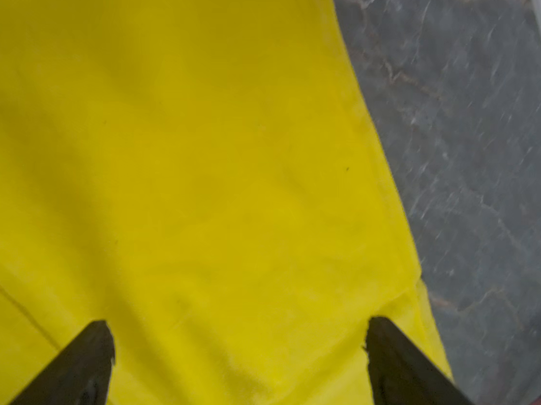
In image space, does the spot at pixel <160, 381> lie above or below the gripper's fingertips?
The spot at pixel <160, 381> appears below the gripper's fingertips in the picture.
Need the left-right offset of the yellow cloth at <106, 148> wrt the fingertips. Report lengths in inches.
Relative to the jaws, the side-to-side position of the yellow cloth at <106, 148> is 2.3 in left.
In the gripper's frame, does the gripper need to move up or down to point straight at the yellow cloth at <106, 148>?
In the gripper's own frame, the vertical direction toward the yellow cloth at <106, 148> is up.
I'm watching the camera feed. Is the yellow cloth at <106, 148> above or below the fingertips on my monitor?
In the image, the yellow cloth at <106, 148> is above the fingertips.
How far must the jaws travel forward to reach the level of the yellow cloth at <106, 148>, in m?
For the fingertips to be even with the yellow cloth at <106, 148>, the arm must advance 0.076 m.
